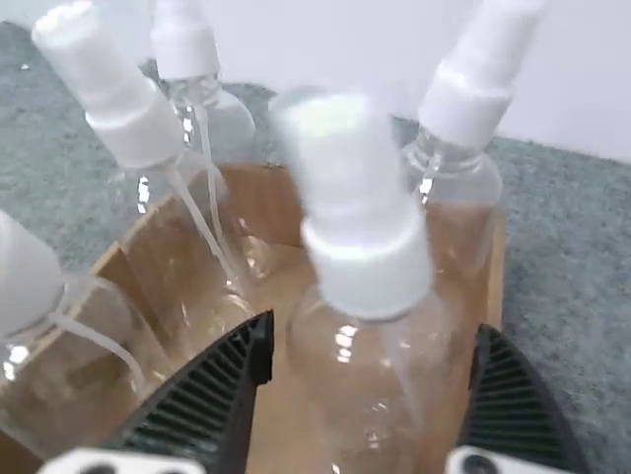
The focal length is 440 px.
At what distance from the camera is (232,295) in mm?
216

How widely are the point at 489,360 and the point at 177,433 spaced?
2.70 inches

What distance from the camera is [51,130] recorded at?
35.8cm

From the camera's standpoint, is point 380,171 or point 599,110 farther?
point 599,110

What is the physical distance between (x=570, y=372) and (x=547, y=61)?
0.624 ft

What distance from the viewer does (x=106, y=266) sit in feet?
0.594

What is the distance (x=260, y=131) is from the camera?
1.124ft

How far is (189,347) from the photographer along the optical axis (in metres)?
0.203

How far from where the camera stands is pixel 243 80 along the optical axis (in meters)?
0.396

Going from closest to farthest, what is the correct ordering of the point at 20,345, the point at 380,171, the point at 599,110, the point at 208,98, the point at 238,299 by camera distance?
1. the point at 380,171
2. the point at 20,345
3. the point at 208,98
4. the point at 238,299
5. the point at 599,110

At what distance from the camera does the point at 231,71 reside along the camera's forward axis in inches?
15.56

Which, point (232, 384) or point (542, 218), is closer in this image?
point (232, 384)

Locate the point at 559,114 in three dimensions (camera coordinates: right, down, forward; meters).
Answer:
(0.154, -0.081, 0.294)

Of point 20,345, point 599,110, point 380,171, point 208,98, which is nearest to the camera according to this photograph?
point 380,171

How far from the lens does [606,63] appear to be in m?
0.262

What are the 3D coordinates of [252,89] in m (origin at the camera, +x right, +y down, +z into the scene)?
(-0.064, -0.130, 0.391)

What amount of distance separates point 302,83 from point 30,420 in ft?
1.043

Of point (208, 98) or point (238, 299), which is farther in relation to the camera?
point (238, 299)

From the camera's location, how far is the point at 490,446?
80 mm

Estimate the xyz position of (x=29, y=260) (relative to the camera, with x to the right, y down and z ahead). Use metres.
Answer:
(-0.059, 0.004, 0.088)

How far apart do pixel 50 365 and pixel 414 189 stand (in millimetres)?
114

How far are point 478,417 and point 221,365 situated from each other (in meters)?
0.056

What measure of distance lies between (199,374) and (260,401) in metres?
0.099
